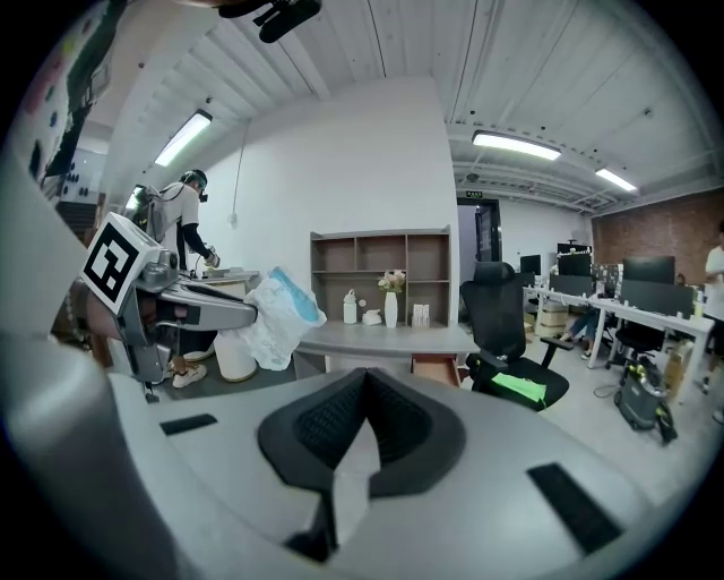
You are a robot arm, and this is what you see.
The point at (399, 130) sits 98.4 centimeters from the camera.
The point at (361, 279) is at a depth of 115.2 centimeters.
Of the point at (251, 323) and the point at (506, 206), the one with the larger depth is the point at (506, 206).
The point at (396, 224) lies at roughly 107.0 centimeters from the camera.
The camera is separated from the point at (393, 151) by 101.2 centimeters.
